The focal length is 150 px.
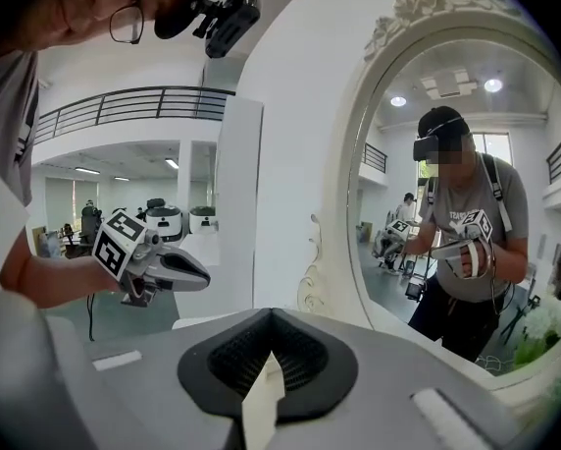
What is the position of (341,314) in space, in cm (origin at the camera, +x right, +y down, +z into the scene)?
(13.0, 18.7, 27.2)

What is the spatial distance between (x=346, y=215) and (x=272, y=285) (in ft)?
2.038

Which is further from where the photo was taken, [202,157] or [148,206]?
[202,157]

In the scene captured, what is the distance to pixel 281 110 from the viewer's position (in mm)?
625

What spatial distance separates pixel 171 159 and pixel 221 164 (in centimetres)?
402.0

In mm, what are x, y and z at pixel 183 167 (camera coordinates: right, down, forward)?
(-1901, -1155, 2518)

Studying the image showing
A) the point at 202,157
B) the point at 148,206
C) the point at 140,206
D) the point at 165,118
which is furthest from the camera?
the point at 140,206

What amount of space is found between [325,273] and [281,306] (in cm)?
41.9

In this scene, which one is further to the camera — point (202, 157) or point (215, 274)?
point (202, 157)

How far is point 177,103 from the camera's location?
233.2cm

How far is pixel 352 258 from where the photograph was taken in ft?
0.992

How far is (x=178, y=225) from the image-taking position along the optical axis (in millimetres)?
2079

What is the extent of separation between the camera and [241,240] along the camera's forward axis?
3.409 ft

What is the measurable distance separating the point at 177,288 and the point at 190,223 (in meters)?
2.343

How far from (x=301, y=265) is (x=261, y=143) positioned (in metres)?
0.860

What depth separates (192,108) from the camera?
8.289ft

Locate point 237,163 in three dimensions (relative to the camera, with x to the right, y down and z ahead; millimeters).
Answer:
(-282, -412, 931)

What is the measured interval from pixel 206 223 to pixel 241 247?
1.436m

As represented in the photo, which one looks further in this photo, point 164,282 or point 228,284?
point 228,284

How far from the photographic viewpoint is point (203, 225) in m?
2.155

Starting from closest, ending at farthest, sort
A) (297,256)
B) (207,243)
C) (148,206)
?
(297,256) < (207,243) < (148,206)

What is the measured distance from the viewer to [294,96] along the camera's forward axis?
50.4 cm

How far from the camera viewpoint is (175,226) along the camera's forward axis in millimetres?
2018
